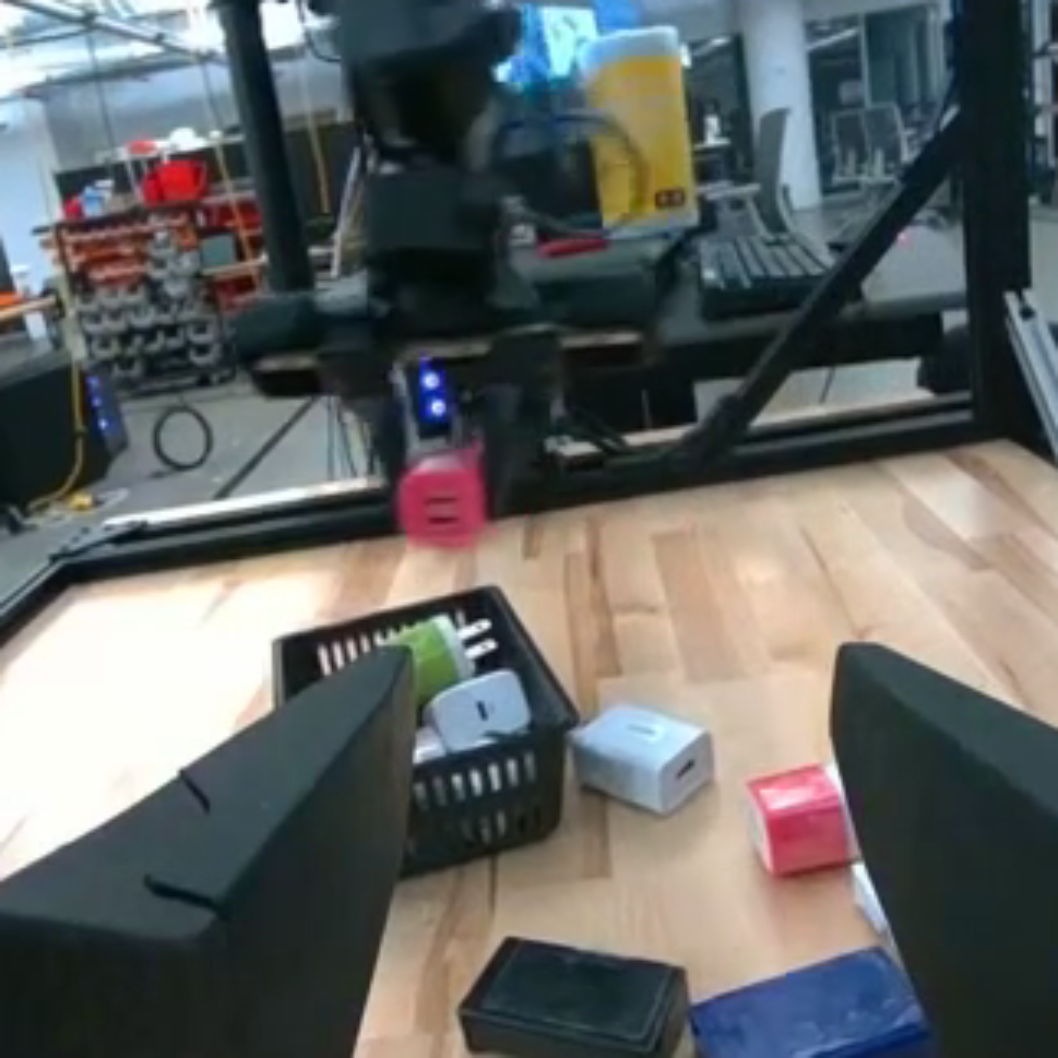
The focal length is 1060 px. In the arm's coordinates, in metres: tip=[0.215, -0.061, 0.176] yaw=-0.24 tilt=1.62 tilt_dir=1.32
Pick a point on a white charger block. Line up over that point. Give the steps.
White charger block: at (643, 751)
Spot straight below the gripper: below the picture
Error right in the picture ≈ 0.005 m
Error up in the picture ≈ 0.274 m
Picture right, in the arm's axes = (cos(yaw), sin(yaw)) = (cos(-0.24), sin(-0.24)) = (0.971, -0.238)
Picture up, in the arm's axes = (-sin(yaw), cos(yaw)) = (0.238, 0.971)
Move = error right * picture right + error up * picture up = 0.005 * (0.971, -0.238) + 0.274 * (0.238, 0.971) = (0.070, 0.265) m
New position = tip + move = (0.215, -0.061) + (0.070, 0.265) = (0.285, 0.204) m
Distance to move = sqrt(0.070^2 + 0.265^2) = 0.274 m
Lined up before the move (within 0.02 m)? 0.274 >= 0.02, so no
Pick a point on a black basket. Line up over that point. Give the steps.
Black basket: at (483, 810)
Spot straight below the gripper: below the picture
Error right in the picture ≈ -0.057 m
Error up in the picture ≈ 0.243 m
Picture right, in the arm's axes = (cos(yaw), sin(yaw)) = (cos(-0.24), sin(-0.24)) = (0.971, -0.238)
Picture up, in the arm's axes = (-sin(yaw), cos(yaw)) = (0.238, 0.971)
Move = error right * picture right + error up * picture up = -0.057 * (0.971, -0.238) + 0.243 * (0.238, 0.971) = (0.002, 0.250) m
New position = tip + move = (0.215, -0.061) + (0.002, 0.250) = (0.217, 0.189) m
Distance to move = sqrt(0.002^2 + 0.250^2) = 0.250 m
Lined up before the move (within 0.02 m)? 0.250 >= 0.02, so no
